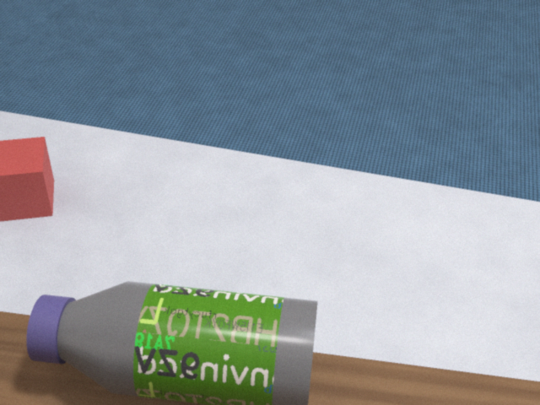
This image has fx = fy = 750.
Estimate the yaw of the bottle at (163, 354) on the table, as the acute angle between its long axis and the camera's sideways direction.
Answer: 7 deg
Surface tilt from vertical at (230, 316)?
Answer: 84 deg
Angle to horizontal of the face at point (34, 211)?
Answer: 90 deg
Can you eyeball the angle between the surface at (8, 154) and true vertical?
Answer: 90 deg
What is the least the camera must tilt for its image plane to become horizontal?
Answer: 49 deg
